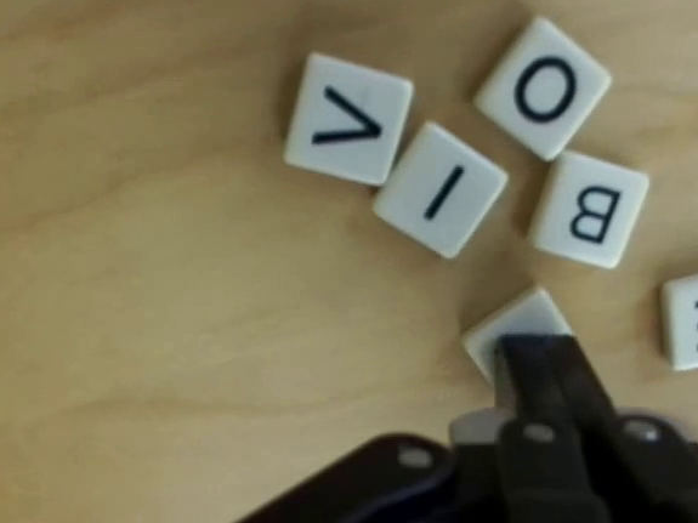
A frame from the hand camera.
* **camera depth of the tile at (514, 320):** 17 centimeters
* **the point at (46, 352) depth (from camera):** 16 centimeters
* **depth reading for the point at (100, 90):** 15 centimeters
